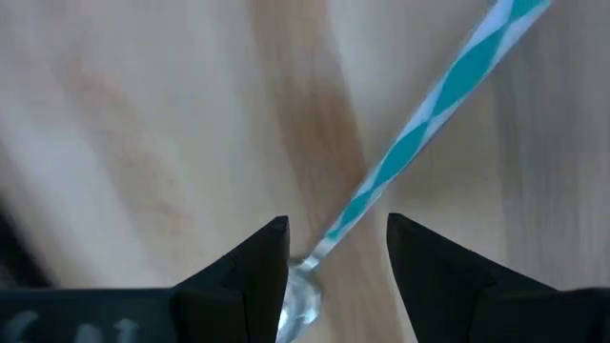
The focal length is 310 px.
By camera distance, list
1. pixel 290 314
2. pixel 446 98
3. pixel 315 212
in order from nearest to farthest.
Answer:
1. pixel 446 98
2. pixel 315 212
3. pixel 290 314

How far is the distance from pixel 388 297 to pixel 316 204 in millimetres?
52

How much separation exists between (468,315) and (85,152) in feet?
0.587

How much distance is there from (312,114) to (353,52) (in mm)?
26

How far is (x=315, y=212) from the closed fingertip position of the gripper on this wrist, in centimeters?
2.0

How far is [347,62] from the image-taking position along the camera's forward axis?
104 millimetres

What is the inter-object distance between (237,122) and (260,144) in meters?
0.013

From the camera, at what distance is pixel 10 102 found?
0.159 metres

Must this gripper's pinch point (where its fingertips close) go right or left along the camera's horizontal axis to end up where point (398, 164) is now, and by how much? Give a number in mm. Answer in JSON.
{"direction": "right", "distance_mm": 21}

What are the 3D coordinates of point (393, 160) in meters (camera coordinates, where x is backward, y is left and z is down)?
(-0.107, -0.029, -0.005)

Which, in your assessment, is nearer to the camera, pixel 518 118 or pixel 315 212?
pixel 518 118

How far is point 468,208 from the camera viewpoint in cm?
10.9

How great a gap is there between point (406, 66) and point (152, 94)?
104 mm

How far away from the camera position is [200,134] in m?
0.132

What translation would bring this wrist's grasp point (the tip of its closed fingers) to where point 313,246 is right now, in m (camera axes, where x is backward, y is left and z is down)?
(-0.026, 0.008, 0.012)

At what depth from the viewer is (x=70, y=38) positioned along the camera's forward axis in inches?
5.28

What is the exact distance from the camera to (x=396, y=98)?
0.103m

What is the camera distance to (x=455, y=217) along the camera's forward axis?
112mm

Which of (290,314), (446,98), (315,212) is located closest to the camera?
(446,98)

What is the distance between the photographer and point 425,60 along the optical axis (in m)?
0.096

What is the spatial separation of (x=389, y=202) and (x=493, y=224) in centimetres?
3.6

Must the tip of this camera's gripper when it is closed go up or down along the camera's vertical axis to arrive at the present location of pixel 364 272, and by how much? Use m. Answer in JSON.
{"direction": "down", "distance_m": 0.022}

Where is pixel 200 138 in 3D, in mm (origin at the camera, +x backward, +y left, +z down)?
(-132, 46, -16)

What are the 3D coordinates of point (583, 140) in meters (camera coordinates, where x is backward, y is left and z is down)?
(-0.092, -0.083, -0.010)

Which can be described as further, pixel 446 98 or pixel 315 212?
pixel 315 212

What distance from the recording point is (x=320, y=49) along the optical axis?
105mm
